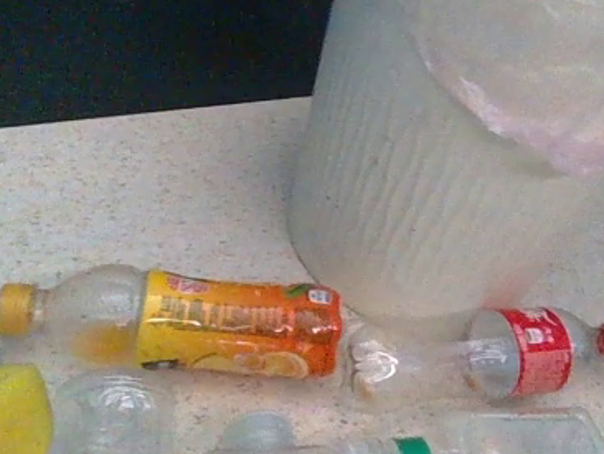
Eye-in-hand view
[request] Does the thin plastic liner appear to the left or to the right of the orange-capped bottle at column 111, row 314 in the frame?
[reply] right
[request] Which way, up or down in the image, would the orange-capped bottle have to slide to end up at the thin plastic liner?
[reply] up
